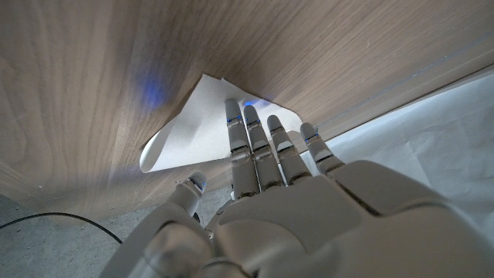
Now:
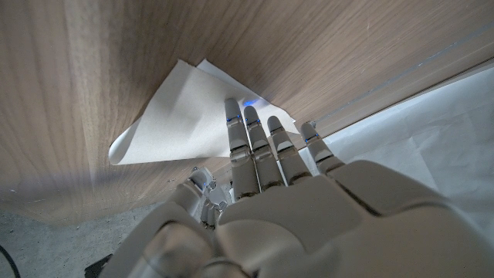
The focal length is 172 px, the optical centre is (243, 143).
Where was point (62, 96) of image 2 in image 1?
[110, 102]
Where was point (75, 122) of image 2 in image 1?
[113, 124]
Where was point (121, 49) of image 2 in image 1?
[167, 65]
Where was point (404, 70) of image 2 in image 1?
[400, 80]
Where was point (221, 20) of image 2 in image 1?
[248, 42]
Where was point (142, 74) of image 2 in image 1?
[177, 84]
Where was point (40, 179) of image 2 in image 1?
[67, 176]
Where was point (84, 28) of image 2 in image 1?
[144, 49]
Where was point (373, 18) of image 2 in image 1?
[373, 38]
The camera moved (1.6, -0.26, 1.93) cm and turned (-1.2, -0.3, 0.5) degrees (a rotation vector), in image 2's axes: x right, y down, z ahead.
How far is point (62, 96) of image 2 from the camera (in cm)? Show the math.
In image 1: (110, 102)
Lens distortion: small
Without the rotation = (110, 102) rotated by (1.2, 0.3, -0.5) degrees = (110, 100)
Parallax in x = 110 - 62 = 48 px
Pixels from centre = 110 - 243 = -133 px
Depth = (focal length · move right - pixels from centre · move ahead) / parallax = (172 · 1.6 - (-133) · 1.93) / 48 = (275.2 - (-256.69)) / 48 = 531.89 / 48 = 11.1 cm
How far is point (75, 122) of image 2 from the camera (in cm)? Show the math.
In image 1: (113, 124)
Lens distortion: small
Without the rotation = (113, 124) rotated by (1.2, 0.3, -0.5) degrees = (114, 122)
Parallax in x = 114 - 75 = 39 px
Pixels from centre = 114 - 243 = -129 px
Depth = (focal length · move right - pixels from centre · move ahead) / parallax = (172 · 1.6 - (-129) · 1.93) / 39 = (275.2 - (-248.97)) / 39 = 524.17 / 39 = 13.4 cm
